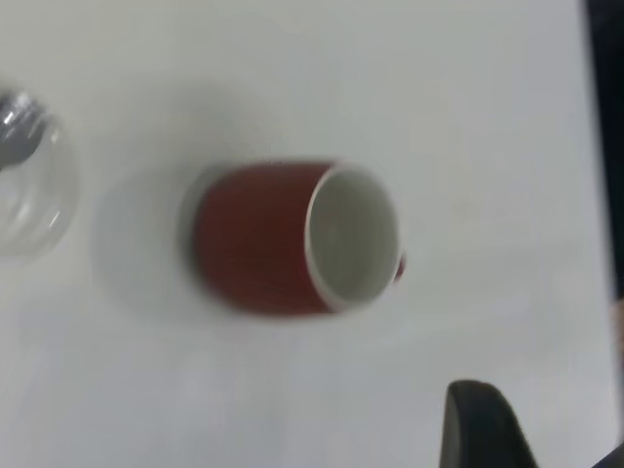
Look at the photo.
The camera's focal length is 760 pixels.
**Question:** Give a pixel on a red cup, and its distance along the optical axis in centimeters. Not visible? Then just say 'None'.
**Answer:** x=265, y=241, 38 cm

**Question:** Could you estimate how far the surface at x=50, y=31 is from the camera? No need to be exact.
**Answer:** 37 cm

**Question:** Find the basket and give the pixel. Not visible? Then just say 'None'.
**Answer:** None

